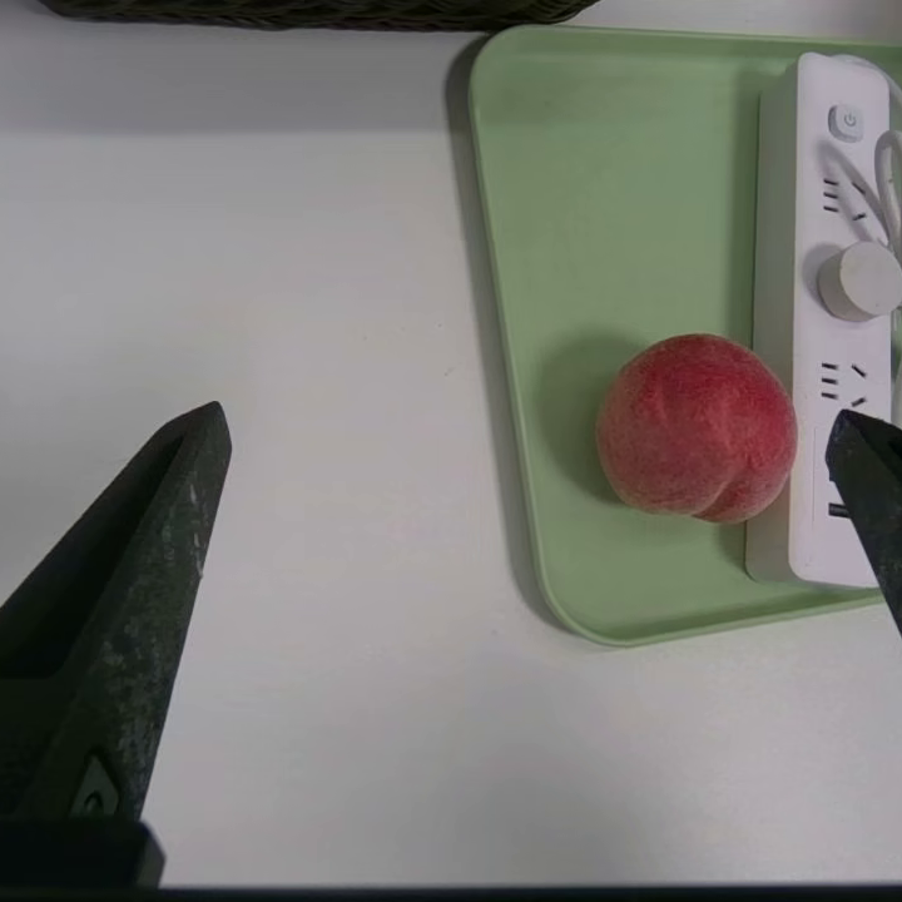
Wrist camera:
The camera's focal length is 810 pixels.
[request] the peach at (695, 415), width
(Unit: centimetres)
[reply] It's about 6.9 centimetres across.
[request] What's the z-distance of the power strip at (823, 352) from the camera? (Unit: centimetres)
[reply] The depth is 33.4 centimetres.
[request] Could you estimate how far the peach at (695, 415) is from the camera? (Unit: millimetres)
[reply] 274 millimetres from the camera.
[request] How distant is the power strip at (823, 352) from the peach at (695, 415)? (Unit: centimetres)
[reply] ~9.6 centimetres
